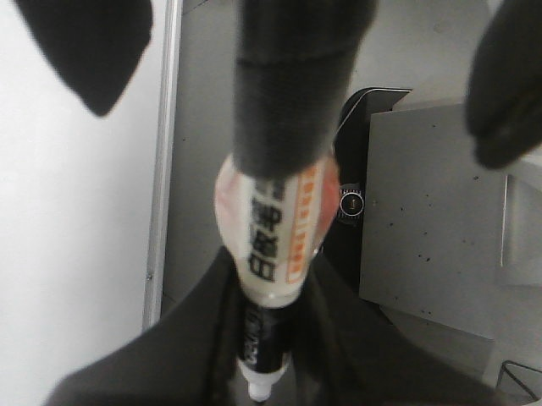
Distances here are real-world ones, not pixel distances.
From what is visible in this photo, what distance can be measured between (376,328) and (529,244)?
0.444 metres

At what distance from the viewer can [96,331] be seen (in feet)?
1.069

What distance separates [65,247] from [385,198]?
0.581 meters

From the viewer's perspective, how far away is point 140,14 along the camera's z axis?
0.243 ft

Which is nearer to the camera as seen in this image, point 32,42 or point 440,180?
point 32,42

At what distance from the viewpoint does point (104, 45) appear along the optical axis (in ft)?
0.244

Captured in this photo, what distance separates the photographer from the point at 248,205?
0.082 metres

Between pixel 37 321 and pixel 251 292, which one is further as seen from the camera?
pixel 37 321

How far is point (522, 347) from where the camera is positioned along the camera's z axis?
443mm

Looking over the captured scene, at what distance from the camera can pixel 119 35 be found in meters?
0.075

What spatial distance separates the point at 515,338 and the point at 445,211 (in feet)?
0.610

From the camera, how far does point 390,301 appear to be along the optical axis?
0.712 m

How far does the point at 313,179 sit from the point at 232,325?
1.48 inches

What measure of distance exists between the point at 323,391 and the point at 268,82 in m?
0.054

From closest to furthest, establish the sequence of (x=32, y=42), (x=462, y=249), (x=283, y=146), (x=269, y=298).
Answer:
1. (x=283, y=146)
2. (x=269, y=298)
3. (x=32, y=42)
4. (x=462, y=249)

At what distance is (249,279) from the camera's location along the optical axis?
0.309 ft

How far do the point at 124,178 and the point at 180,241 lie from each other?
2.380ft

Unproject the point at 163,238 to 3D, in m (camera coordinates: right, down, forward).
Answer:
(-0.097, 0.049, 0.376)

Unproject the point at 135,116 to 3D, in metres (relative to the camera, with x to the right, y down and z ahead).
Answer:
(-0.113, -0.057, 0.347)

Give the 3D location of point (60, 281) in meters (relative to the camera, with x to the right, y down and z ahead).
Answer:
(-0.151, 0.069, 0.299)

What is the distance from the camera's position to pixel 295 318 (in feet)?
0.339

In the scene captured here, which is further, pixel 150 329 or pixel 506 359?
pixel 506 359

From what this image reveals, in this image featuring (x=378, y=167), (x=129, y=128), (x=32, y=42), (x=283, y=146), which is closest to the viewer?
(x=283, y=146)
